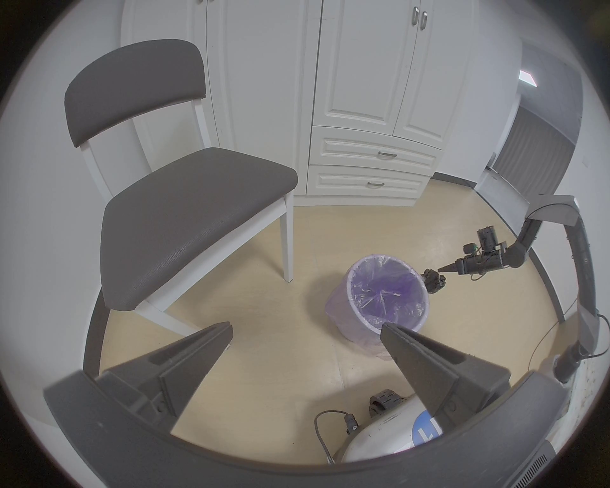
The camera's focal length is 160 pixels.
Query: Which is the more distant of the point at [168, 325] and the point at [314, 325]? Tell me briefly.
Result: The point at [314, 325] is further.
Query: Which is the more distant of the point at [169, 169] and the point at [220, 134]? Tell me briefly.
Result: The point at [220, 134] is further.
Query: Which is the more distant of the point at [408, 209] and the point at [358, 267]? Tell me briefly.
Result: The point at [408, 209] is further.
